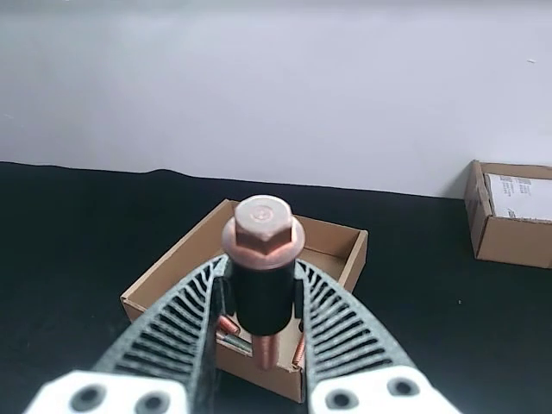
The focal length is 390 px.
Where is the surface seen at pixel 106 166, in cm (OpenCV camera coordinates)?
(-24.1, -5.2, 57.1)

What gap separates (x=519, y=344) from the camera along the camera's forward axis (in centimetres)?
29.7

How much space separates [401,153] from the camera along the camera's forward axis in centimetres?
44.4

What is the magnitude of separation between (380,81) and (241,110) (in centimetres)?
16.3

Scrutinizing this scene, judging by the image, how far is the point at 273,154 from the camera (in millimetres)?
487

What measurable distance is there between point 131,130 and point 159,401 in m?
0.501

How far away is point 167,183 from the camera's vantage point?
1.750ft

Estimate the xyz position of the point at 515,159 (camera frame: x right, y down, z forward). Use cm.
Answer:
(25.6, -4.5, 41.3)

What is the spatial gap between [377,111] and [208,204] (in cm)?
22.5

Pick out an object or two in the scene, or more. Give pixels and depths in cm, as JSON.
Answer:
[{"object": "sleeved bolt", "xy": [261, 234], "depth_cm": 10.2}]

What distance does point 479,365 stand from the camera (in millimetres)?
285

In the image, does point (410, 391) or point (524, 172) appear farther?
point (524, 172)

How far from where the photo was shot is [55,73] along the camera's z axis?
51.3cm

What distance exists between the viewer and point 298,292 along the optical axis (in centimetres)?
12.0

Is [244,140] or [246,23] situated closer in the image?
[246,23]

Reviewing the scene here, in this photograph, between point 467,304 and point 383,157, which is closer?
point 467,304

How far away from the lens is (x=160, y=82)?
47.9 centimetres
